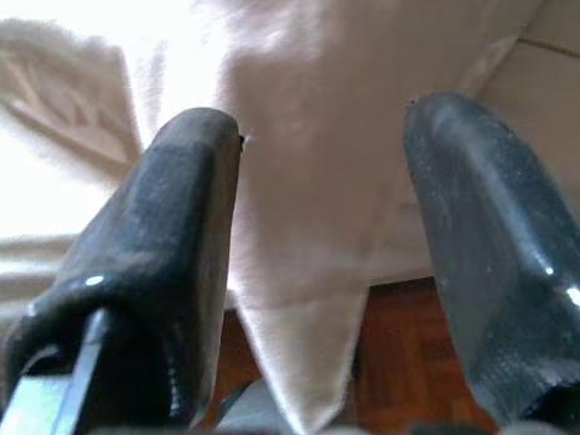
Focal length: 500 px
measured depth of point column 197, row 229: 62 millimetres
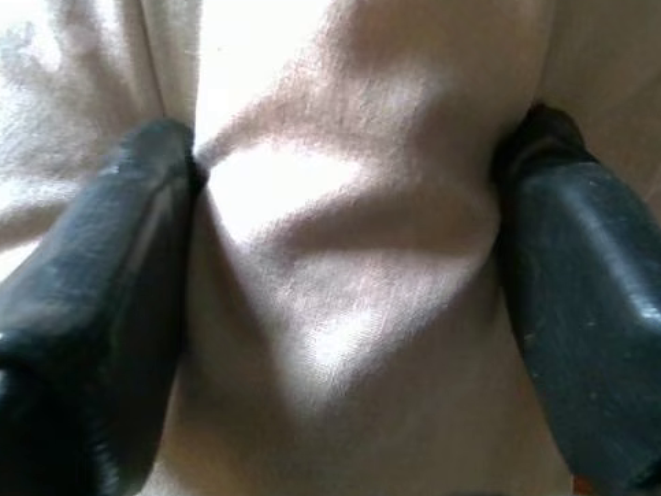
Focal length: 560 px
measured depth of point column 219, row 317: 75 millimetres
